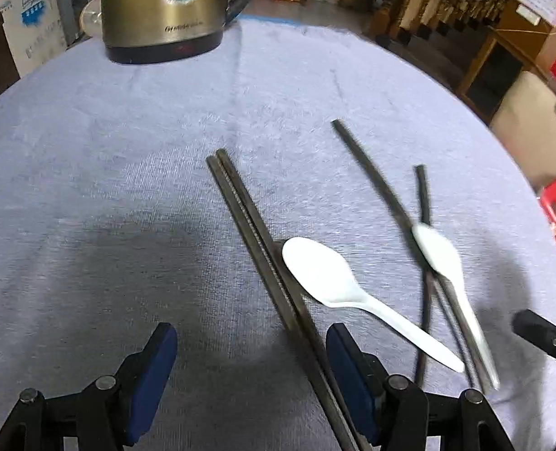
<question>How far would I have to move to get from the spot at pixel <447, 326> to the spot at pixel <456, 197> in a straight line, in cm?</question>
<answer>11.1</answer>
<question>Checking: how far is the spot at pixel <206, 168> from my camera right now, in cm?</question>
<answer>15.2</answer>
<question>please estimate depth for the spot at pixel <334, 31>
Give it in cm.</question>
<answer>35.6</answer>
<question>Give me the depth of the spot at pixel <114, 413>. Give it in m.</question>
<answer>0.053</answer>
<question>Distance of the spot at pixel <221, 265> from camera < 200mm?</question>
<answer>yes</answer>
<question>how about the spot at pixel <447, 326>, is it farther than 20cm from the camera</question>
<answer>no</answer>
